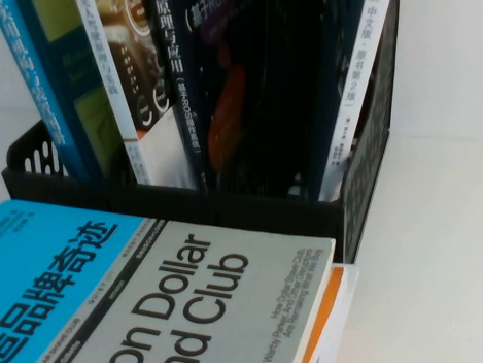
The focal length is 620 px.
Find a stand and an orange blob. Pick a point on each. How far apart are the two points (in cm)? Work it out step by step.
Stand: at (166, 201), depth ≈ 40.1 cm
Orange blob: at (232, 98), depth ≈ 52.2 cm
Offset across the image ≈ 10.6 cm
Depth offset = 52.2 - 40.1 = 12.1 cm
Straight-line distance = √(offset across the image² + depth offset²) = √(10.6² + 12.1²) = 16.1 cm
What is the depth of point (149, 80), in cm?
43.7
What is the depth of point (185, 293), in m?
0.348
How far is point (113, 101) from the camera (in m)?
0.414
